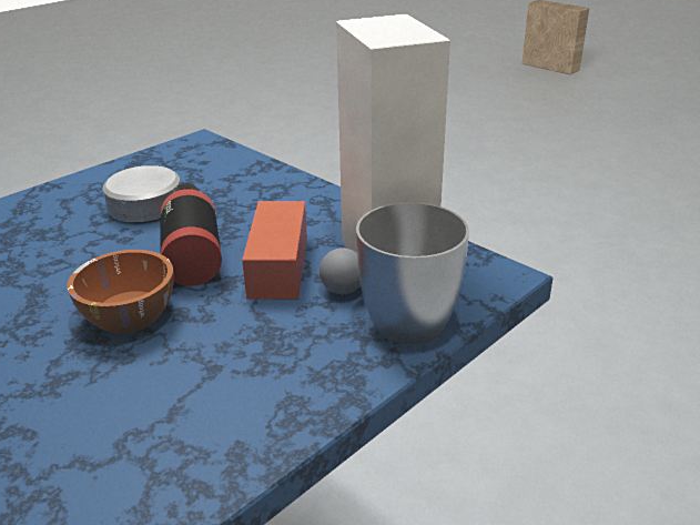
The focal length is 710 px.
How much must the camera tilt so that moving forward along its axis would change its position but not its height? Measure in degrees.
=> 32 deg
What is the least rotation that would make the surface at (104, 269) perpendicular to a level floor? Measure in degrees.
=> 11 deg
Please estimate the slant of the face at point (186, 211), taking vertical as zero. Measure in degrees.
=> 88 deg
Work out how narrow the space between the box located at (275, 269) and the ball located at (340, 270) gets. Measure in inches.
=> 0.8 inches
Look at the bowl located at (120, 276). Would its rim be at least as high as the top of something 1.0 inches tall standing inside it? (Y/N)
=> Y
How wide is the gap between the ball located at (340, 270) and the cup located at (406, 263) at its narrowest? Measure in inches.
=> 0.7 inches
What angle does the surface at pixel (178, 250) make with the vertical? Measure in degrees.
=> 0 deg
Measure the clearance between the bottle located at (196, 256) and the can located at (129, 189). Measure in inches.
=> 0.4 inches
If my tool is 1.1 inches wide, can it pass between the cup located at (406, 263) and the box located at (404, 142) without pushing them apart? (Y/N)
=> N
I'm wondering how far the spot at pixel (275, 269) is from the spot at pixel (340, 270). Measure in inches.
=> 2.3 inches
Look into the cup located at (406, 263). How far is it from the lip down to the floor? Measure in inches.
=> 3.6 inches
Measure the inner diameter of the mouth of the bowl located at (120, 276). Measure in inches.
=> 3.1 inches
